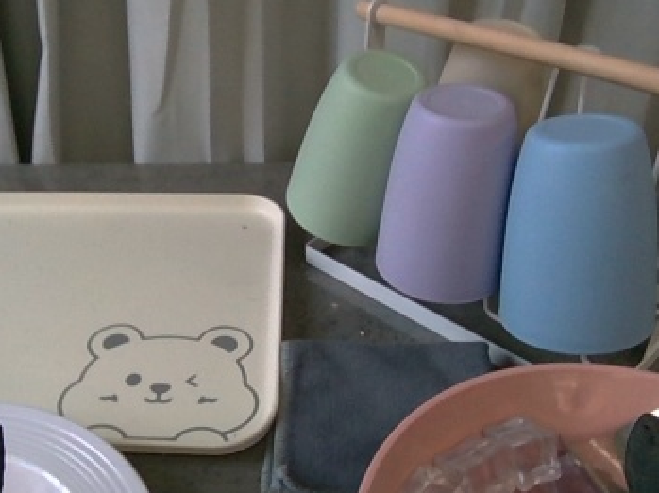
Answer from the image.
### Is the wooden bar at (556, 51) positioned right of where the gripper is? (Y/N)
Y

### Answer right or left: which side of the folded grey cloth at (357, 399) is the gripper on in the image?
left

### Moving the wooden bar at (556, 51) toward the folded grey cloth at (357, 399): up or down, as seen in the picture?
down

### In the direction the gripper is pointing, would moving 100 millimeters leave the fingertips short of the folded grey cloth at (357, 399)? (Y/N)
Y

